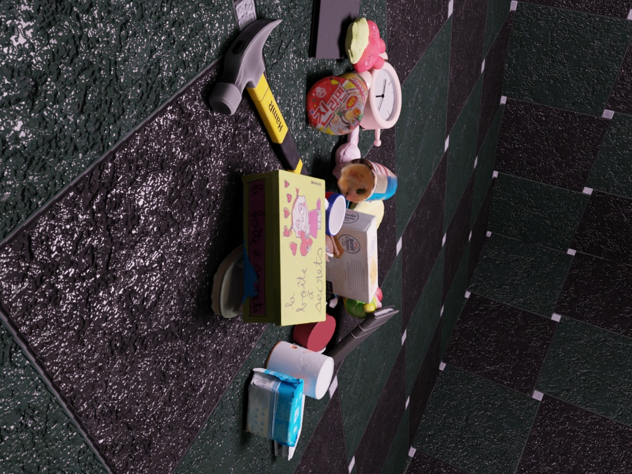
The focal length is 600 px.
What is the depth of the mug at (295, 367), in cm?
113.0
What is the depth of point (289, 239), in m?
0.857
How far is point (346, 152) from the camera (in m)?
1.171
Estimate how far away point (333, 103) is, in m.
1.003
